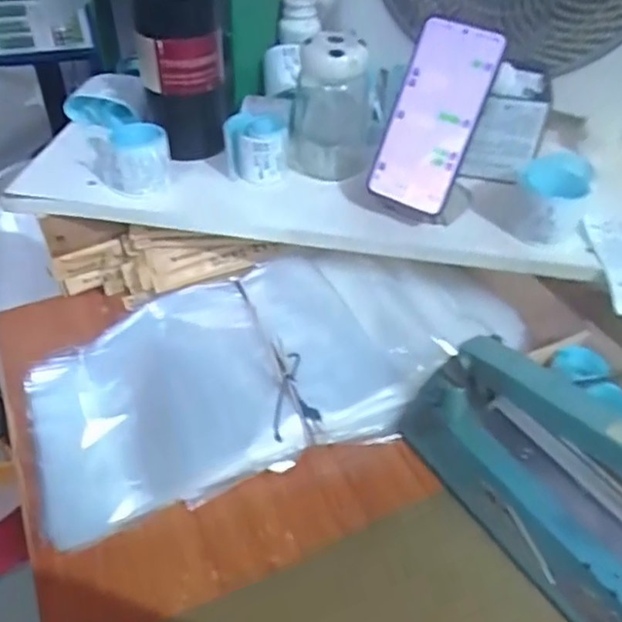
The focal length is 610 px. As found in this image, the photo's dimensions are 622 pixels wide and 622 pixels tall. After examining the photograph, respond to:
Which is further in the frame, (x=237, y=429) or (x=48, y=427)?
(x=48, y=427)

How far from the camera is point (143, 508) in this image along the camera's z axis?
0.48 m

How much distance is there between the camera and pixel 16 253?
1.06 m

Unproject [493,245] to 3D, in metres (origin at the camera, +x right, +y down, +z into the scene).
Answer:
(0.166, -0.060, 0.554)

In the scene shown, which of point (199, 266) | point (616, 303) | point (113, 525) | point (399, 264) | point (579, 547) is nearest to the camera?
point (579, 547)

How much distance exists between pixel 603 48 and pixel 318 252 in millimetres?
361

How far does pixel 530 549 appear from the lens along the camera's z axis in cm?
44.8

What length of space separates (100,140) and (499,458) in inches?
17.37

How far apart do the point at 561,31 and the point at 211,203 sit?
0.39 m

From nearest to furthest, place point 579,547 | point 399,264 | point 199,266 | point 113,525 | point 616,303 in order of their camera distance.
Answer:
1. point 579,547
2. point 113,525
3. point 616,303
4. point 399,264
5. point 199,266

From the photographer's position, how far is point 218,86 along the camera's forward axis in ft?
2.01

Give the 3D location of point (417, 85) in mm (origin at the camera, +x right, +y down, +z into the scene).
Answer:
(94, -200, 541)

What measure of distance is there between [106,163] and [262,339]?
223 millimetres

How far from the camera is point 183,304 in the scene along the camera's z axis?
587mm

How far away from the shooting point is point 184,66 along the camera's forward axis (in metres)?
0.57

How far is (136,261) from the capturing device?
641mm

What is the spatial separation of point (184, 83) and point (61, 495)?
1.281 feet

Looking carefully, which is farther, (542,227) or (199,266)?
(199,266)

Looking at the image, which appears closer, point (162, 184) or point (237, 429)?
point (237, 429)

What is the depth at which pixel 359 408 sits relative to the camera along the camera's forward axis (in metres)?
0.52

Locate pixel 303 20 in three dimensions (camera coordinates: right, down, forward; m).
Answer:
(-0.009, -0.338, 0.709)

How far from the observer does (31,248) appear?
104.9 centimetres

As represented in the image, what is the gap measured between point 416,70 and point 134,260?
0.34 metres
